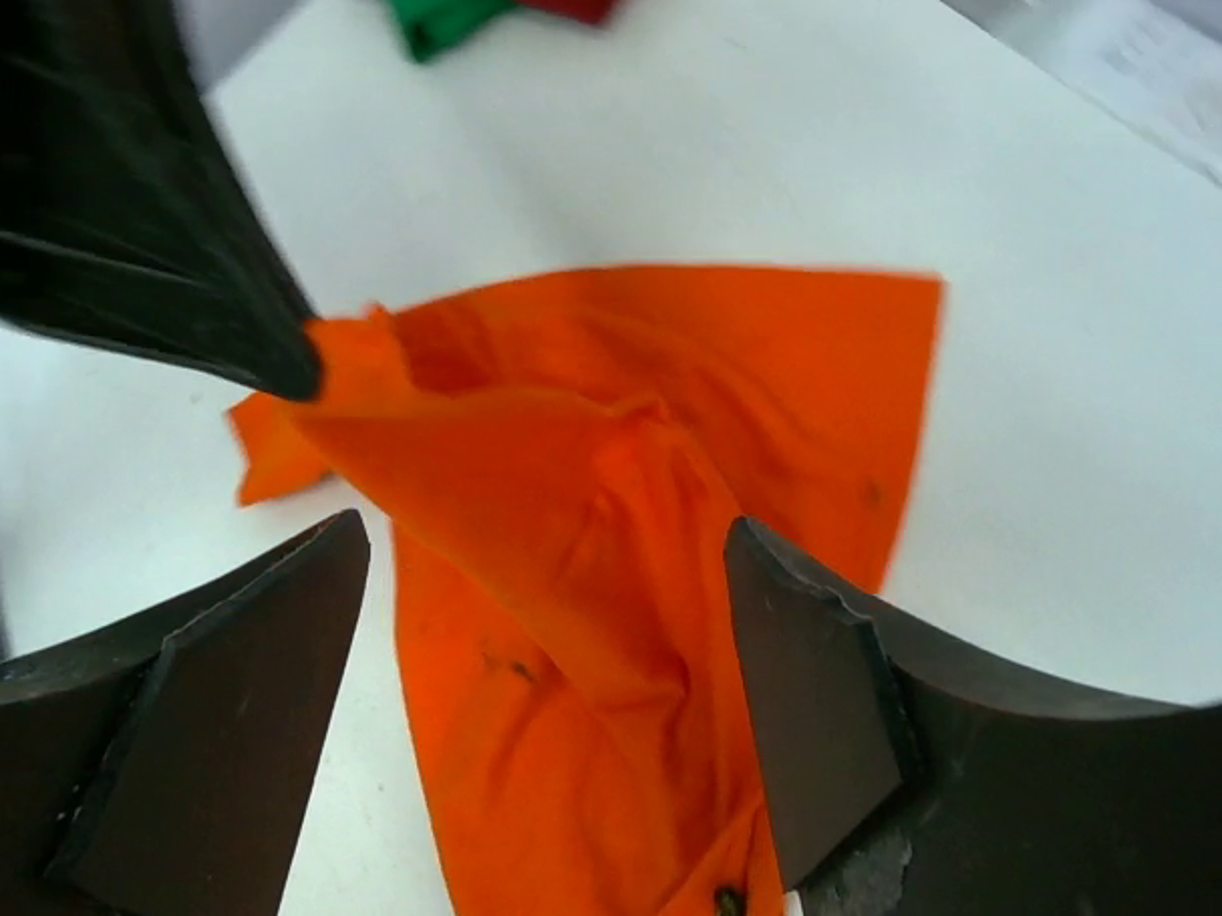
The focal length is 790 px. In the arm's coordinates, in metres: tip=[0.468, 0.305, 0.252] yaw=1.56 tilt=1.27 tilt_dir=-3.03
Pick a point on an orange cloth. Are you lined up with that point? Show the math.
Orange cloth: pixel (574, 774)
Spot straight below the gripper: (757, 651)
Gap right in the image ≈ -0.086 m
Gap up in the image ≈ -0.052 m
Image right, in the arm's axes = (cos(yaw), sin(yaw)) = (cos(1.56), sin(1.56)) = (0.011, 1.000)
Image up, in the arm's axes = (-sin(yaw), cos(yaw)) = (-1.000, 0.011)
Move = gap right · image right + gap up · image up = -0.086 · (0.011, 1.000) + (-0.052) · (-1.000, 0.011) = (0.051, -0.087) m
Goal = tip + move = (0.468, 0.305) + (0.051, -0.087) = (0.519, 0.218) m
Length of the move = √(0.051² + (-0.087)²) = 0.101 m
Lined up (within 0.02 m)? 0.101 ≥ 0.02, so no
